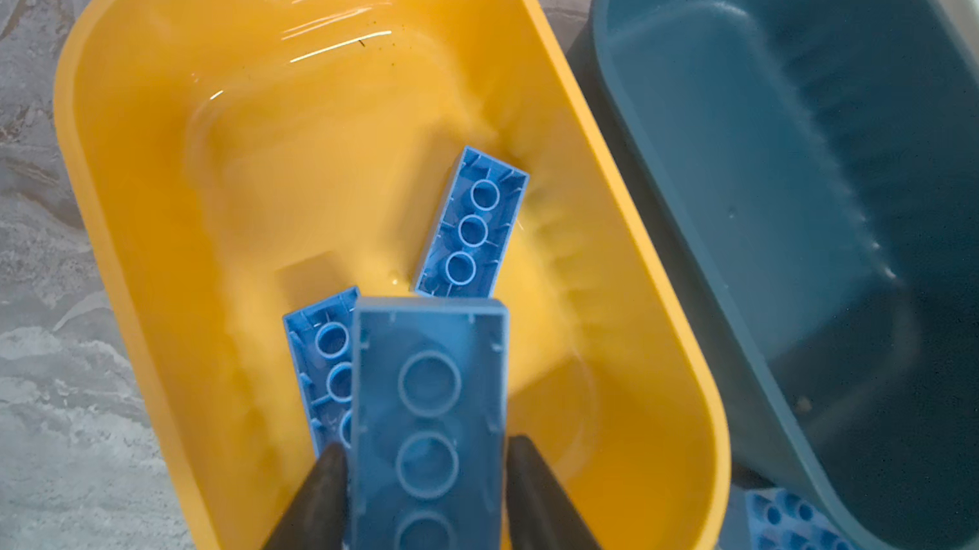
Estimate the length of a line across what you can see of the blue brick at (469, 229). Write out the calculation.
Physical size ≈ 3.2 cm
Opposite edges: (437, 218), (507, 243)
Size in the image = √((507 - 437)² + (243 - 218)²) = 74 px
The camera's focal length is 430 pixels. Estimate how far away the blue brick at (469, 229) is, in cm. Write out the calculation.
Distance = focal length · physical size / size in the image = 430 · 3.2 / 74 = 18.6 cm
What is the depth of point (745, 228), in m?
0.23
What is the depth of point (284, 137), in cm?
20.2
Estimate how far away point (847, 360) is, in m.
0.23
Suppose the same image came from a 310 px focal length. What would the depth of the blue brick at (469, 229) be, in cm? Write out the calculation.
Distance = focal length · physical size / size in the image = 310 · 3.2 / 74 = 13.4 cm
